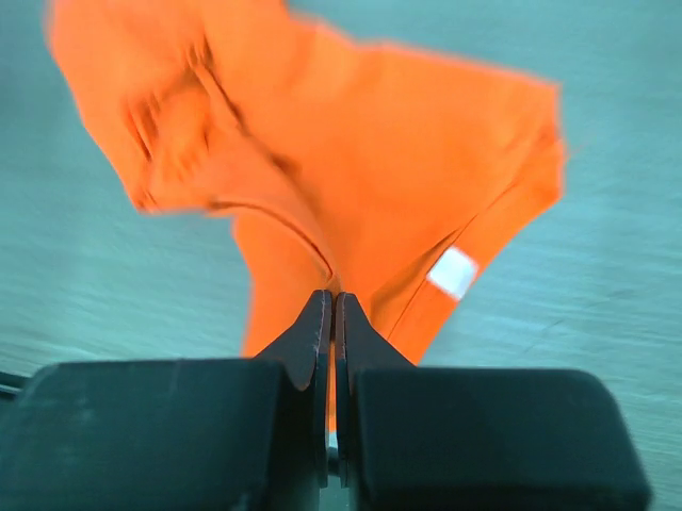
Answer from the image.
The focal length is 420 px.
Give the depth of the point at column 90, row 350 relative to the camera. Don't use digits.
Three hundred twenty-nine millimetres
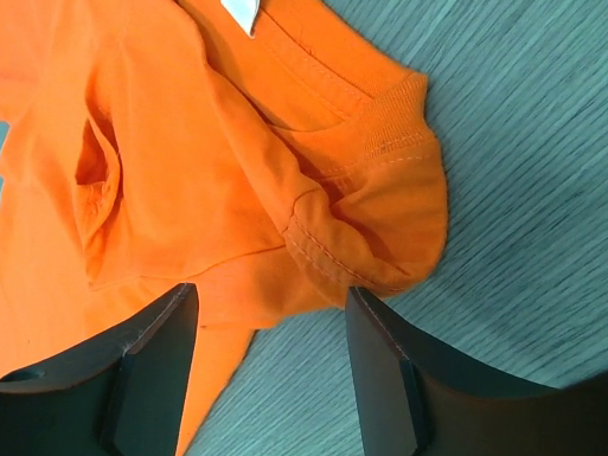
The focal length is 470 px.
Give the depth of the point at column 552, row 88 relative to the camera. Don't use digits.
One hundred thirty-five millimetres
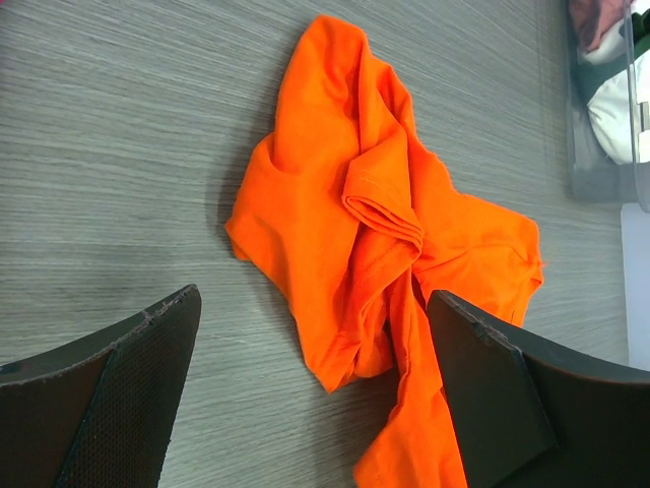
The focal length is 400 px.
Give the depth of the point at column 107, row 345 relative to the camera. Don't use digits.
Eighty-nine millimetres
